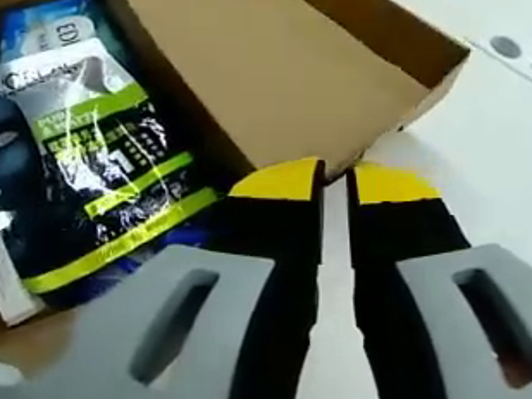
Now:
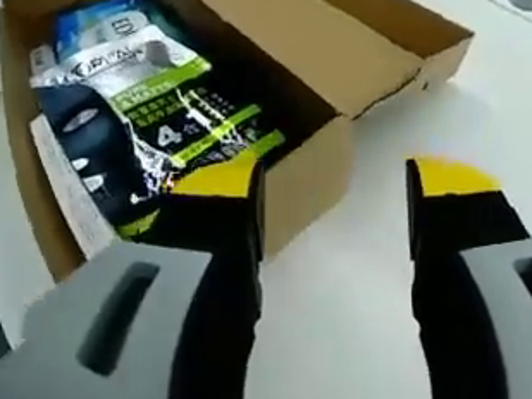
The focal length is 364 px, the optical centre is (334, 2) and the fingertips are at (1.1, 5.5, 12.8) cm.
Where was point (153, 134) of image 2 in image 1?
[70, 174]
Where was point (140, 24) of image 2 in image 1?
[85, 33]
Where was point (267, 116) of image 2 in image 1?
[198, 168]
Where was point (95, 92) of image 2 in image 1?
[20, 110]
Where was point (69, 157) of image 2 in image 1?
out of view
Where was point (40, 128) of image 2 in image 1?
out of view
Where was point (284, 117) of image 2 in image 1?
[218, 171]
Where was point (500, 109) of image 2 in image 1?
[466, 166]
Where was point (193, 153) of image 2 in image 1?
[111, 204]
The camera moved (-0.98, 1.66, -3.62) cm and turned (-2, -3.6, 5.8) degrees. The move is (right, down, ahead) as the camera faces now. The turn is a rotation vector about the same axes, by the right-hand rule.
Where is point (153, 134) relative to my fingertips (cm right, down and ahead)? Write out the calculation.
In image 1: (70, 174)
Lens distortion: too large to triangulate
Depth ≈ 16.9 cm
Right of the camera ≈ -9.7 cm
Down from the camera ≈ 7.1 cm
From the fingertips = (right, down, depth) - fingertips = (-9.7, 7.1, 16.9) - (1.1, 5.5, 12.8) = (-10.8, 1.6, 4.1) cm
Between the fingers? no
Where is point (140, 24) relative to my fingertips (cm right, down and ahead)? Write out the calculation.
In image 1: (85, 33)
Lens distortion: too large to triangulate
Depth ≈ 29.2 cm
Right of the camera ≈ -17.3 cm
Down from the camera ≈ 2.0 cm
From the fingertips = (right, down, depth) - fingertips = (-17.3, 2.0, 29.2) - (1.1, 5.5, 12.8) = (-18.4, -3.5, 16.4) cm
Between the fingers? no
